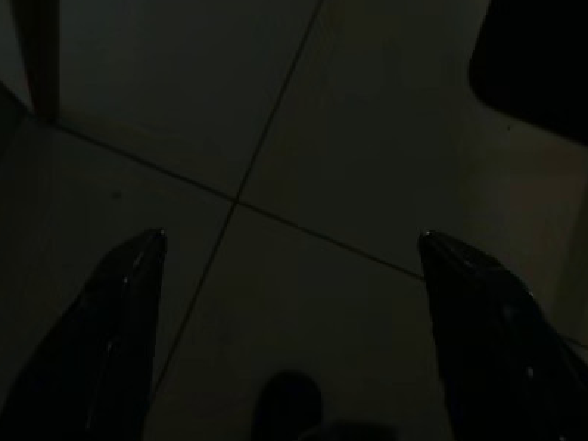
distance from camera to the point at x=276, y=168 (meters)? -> 0.699
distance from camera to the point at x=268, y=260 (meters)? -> 0.681
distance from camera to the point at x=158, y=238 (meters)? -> 0.109
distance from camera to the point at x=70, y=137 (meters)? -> 0.671
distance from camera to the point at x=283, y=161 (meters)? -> 0.702
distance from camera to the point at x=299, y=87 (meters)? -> 0.721
